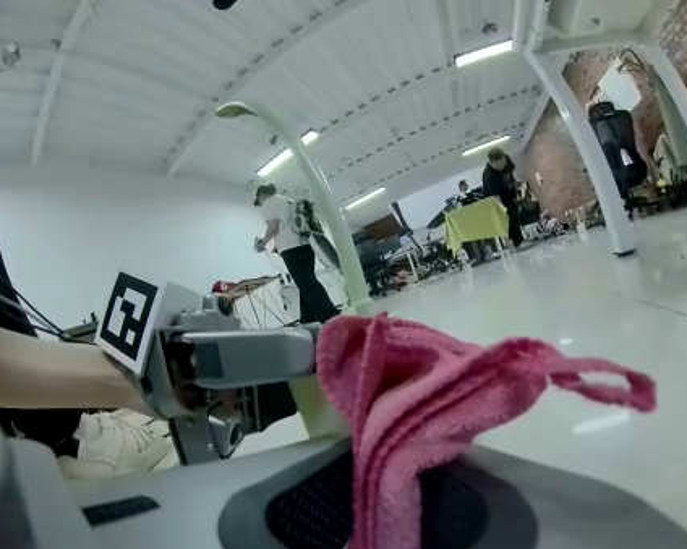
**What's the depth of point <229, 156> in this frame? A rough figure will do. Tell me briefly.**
Close to 3.7 m.

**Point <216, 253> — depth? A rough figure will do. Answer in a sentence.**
That's 3.6 m.

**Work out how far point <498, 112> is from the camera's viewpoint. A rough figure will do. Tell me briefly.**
Depth: 4.1 m.

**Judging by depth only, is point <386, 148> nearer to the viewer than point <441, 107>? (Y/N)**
N

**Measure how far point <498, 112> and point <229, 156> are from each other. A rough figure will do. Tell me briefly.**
Approximately 5.1 m.

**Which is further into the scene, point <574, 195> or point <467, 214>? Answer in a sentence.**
That's point <574, 195>.

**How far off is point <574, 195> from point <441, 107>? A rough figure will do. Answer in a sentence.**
I get 2.9 m.

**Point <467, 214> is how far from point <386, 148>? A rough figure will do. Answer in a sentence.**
The distance is about 3.0 m.

